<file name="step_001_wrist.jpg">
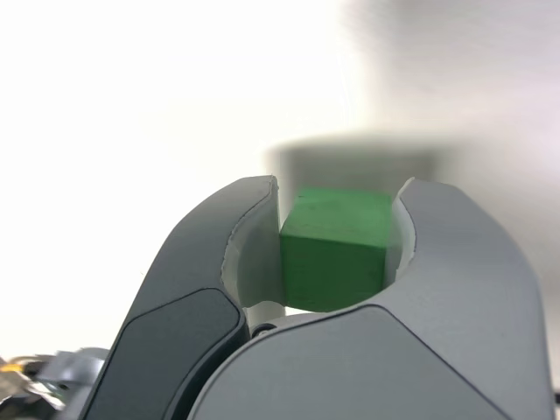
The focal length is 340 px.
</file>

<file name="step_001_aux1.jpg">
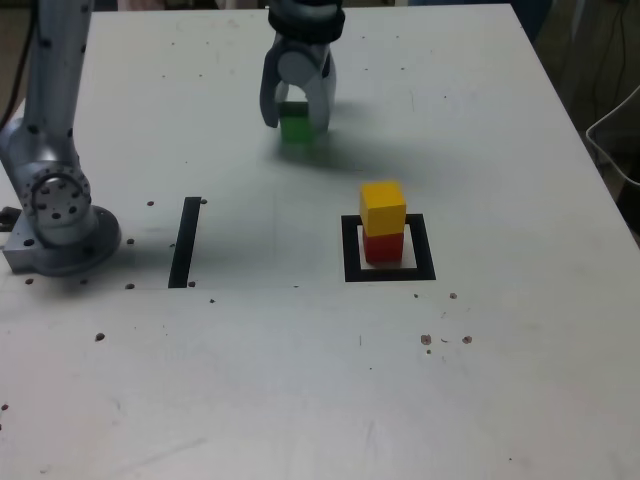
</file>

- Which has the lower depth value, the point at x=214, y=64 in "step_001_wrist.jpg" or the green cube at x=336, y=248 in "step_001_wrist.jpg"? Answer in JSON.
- {"estimate": "green cube at x=336, y=248 in \"step_001_wrist.jpg\""}
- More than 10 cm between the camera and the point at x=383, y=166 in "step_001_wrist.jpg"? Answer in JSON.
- {"estimate": true}
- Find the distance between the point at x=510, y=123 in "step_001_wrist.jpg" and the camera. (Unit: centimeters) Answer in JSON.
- {"estimate_cm": 13.4}
